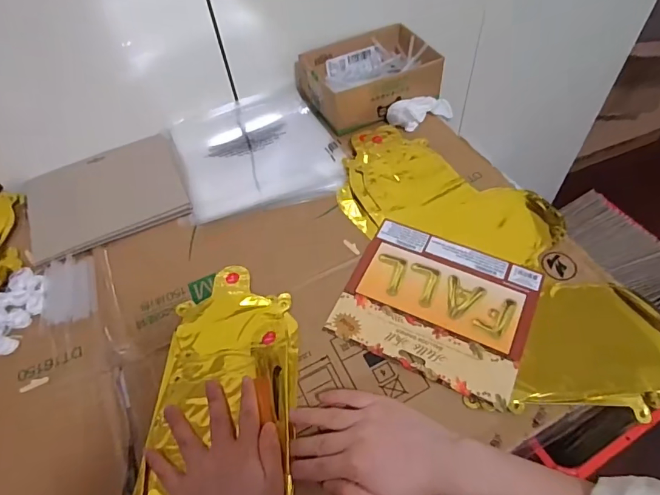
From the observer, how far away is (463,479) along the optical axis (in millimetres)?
348

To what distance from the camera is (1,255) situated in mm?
556

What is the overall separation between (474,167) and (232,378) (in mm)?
405

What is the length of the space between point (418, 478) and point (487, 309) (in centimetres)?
18.4

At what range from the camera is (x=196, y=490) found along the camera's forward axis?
35.6 centimetres

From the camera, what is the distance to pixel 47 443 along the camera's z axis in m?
0.41

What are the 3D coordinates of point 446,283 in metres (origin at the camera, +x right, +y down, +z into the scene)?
(0.129, 0.040, 0.473)

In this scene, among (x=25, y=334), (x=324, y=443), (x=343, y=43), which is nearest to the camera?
(x=324, y=443)

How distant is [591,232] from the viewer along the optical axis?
812mm

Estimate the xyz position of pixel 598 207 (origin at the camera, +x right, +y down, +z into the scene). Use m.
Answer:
(0.509, -0.076, 0.808)

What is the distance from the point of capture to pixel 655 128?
1.79 meters

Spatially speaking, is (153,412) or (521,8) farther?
(521,8)

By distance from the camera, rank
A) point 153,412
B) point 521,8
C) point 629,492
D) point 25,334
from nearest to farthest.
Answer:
point 629,492
point 153,412
point 25,334
point 521,8

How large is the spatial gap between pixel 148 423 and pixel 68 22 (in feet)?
1.55

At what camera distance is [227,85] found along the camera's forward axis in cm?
65.7

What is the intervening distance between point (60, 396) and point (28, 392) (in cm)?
3.4

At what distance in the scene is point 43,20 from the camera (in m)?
0.51

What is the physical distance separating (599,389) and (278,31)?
67.3cm

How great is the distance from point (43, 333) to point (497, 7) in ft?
4.41

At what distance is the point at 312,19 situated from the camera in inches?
28.33

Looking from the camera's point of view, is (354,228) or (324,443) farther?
(354,228)

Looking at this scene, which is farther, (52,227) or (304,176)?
(304,176)

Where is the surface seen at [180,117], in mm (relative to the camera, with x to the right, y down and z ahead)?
(-222, -193, 647)
